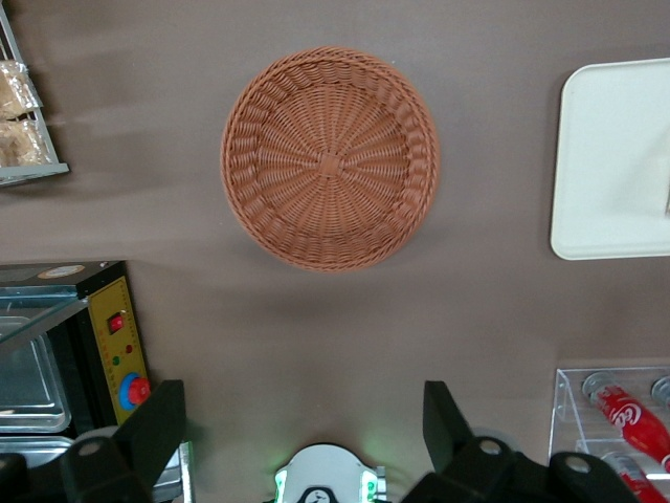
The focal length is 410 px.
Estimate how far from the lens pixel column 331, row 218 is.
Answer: around 23.8 in
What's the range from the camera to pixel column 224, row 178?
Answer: around 22.0 in
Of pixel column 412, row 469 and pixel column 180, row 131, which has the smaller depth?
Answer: pixel column 180, row 131
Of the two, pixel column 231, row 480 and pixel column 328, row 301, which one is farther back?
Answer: pixel column 231, row 480
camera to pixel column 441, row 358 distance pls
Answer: around 26.3 in
